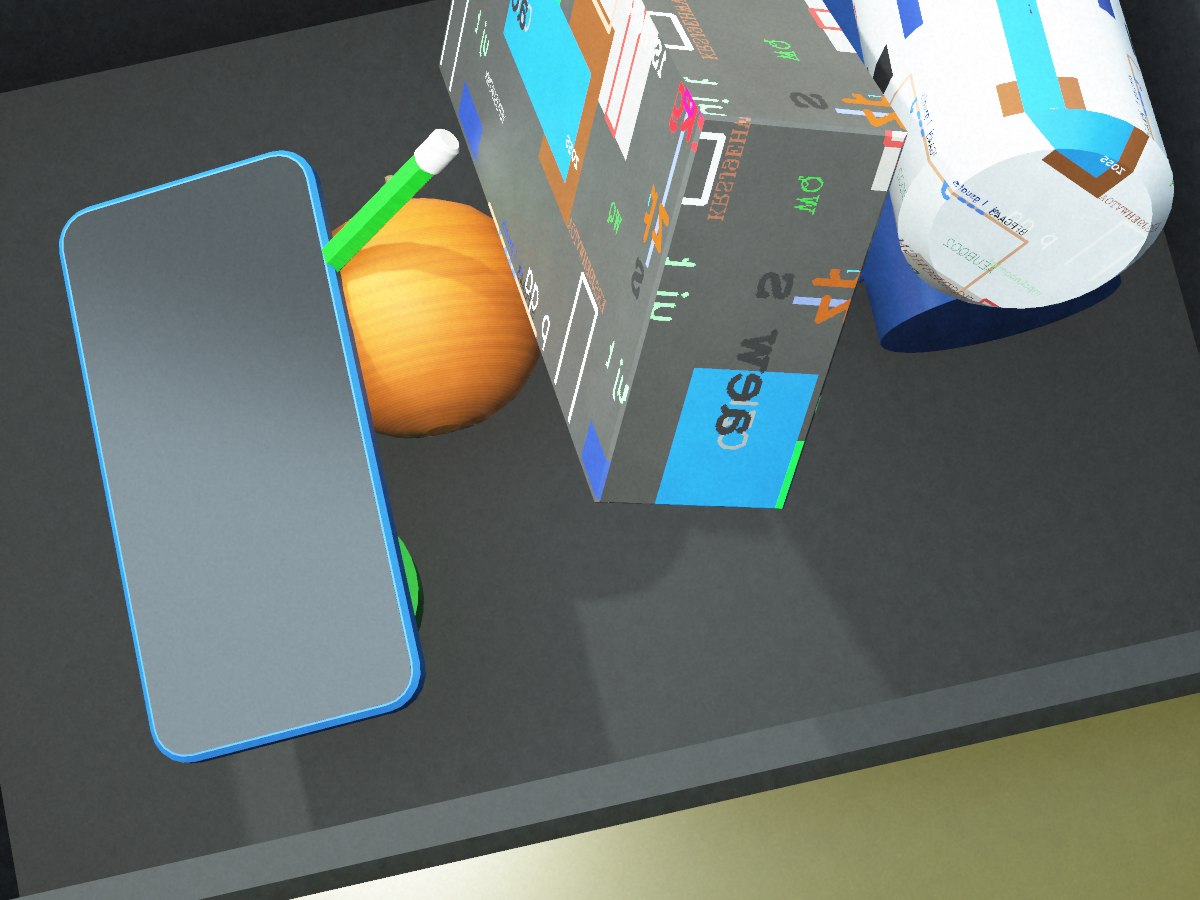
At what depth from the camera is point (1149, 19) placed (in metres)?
0.656

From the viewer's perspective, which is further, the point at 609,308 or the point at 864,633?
the point at 864,633

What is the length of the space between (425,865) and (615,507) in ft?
0.379

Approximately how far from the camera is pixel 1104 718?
662mm

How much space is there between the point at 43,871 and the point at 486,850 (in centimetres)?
12.8

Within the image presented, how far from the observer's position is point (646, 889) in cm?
65.4

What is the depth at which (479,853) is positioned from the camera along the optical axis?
63.6cm

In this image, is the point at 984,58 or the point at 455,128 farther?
the point at 455,128

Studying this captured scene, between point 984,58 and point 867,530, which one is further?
point 867,530

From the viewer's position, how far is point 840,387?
2.225 feet

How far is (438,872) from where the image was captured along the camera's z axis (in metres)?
0.655

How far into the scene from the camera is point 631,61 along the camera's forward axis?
0.471m

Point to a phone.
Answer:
[239,461]

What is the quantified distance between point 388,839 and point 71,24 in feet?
0.865

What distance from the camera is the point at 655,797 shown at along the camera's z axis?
54.7 cm

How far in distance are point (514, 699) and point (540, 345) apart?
0.546ft

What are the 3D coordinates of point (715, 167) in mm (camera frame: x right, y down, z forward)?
(22, -53, 438)

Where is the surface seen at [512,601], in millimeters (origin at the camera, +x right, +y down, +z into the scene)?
(-25, 43, 667)
